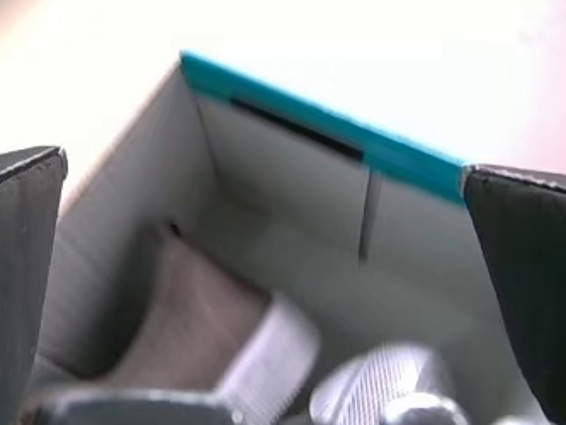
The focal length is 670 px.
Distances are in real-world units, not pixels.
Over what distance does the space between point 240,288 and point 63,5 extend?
0.20 m

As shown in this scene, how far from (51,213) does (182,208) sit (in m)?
0.14

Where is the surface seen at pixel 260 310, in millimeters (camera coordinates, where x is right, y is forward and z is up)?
(-6, 192, -27)

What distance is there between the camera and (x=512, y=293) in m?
0.09

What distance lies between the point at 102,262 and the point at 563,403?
0.15 m

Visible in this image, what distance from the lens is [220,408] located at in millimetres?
52

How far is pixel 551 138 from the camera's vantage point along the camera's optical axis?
0.27 metres

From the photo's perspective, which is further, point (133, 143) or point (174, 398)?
point (133, 143)

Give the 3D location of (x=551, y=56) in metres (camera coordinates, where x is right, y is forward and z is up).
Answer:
(0.113, 0.288, 0.066)

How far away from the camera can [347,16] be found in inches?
11.92

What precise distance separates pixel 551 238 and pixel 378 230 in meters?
0.14

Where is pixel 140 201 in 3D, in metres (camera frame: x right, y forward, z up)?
(-0.044, 0.206, 0.004)

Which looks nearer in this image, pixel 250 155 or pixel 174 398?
pixel 174 398

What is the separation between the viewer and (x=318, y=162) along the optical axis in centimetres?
20.8

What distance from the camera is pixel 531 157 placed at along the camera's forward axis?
267mm

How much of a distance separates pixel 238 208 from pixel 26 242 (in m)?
0.18

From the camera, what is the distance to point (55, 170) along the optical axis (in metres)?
0.10

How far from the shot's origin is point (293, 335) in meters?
0.19

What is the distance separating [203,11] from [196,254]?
155 mm

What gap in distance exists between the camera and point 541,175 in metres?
0.09
